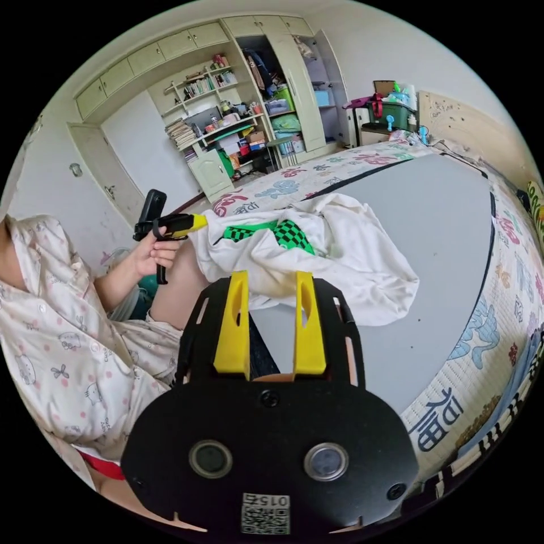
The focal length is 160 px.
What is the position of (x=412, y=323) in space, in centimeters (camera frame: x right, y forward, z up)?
(28.8, 24.7, -9.6)

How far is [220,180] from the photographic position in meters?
2.860

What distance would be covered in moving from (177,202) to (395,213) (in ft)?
14.972

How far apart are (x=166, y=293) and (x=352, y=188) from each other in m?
0.861

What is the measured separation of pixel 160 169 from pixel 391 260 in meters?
4.529

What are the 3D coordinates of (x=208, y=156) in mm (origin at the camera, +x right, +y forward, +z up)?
(-1207, 2426, 2284)

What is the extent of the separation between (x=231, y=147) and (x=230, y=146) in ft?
0.119

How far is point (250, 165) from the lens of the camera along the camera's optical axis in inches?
133.09

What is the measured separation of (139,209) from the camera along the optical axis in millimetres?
2661

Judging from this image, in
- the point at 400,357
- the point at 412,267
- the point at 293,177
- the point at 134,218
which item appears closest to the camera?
the point at 400,357

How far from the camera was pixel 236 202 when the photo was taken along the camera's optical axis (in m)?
0.835

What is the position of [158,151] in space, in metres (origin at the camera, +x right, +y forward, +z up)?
(-2.574, 2.423, 2.854)

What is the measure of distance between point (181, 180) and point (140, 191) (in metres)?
1.069

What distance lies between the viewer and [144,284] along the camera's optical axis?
1478 mm

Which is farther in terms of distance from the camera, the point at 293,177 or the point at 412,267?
the point at 293,177

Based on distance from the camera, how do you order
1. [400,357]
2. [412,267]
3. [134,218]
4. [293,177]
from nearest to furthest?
[400,357] → [412,267] → [293,177] → [134,218]

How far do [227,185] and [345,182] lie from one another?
3034 millimetres

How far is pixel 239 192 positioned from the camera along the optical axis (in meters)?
0.908

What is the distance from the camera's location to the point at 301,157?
3044mm

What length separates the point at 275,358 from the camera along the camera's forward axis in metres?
0.297

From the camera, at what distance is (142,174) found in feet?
8.513

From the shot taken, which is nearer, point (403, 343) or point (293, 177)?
point (403, 343)

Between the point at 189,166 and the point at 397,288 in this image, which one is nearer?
the point at 397,288
